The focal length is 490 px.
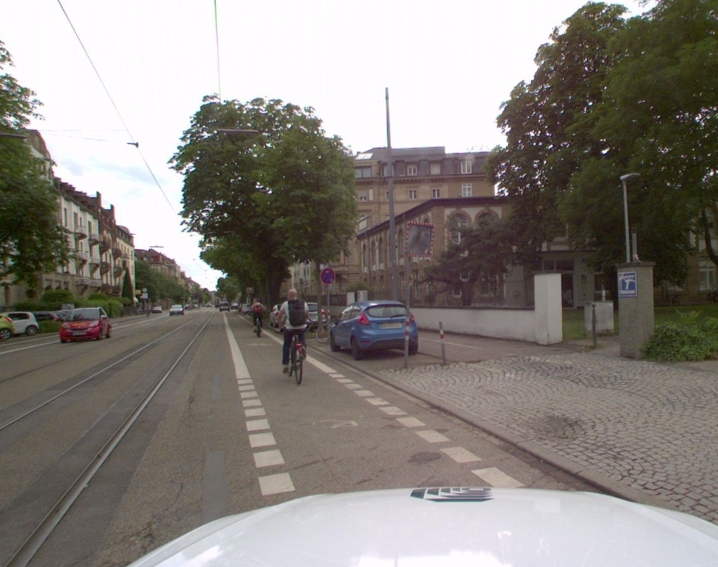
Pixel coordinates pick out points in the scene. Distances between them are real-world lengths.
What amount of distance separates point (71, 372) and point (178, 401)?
5755 mm

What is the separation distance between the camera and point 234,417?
6.73m

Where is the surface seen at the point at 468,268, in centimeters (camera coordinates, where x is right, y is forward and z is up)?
(632, 2693, 81)

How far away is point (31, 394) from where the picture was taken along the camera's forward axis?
9566 mm

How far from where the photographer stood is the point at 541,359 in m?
9.98

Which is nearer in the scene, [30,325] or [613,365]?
[613,365]

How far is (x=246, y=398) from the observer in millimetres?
7904

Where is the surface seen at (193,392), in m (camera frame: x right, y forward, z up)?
(-2.57, 8.53, -1.76)

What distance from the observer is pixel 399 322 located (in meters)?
12.4

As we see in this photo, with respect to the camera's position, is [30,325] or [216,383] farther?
[30,325]

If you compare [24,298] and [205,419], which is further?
[24,298]

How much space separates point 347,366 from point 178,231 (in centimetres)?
3454

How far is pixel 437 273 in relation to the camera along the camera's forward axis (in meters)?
26.7

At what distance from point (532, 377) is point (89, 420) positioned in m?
6.62

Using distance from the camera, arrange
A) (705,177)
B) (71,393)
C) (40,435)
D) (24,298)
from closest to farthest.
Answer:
1. (40,435)
2. (71,393)
3. (705,177)
4. (24,298)

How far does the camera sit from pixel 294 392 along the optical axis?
27.0 ft

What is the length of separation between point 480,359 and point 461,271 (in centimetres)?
1640

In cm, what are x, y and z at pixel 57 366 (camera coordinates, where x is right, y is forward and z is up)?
(-743, 1403, -211)

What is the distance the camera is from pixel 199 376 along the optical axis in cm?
1028

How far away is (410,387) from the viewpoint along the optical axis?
27.6ft

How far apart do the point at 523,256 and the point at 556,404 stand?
20.2 meters

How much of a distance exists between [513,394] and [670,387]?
91.6 inches

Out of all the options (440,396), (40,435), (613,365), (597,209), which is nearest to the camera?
(40,435)
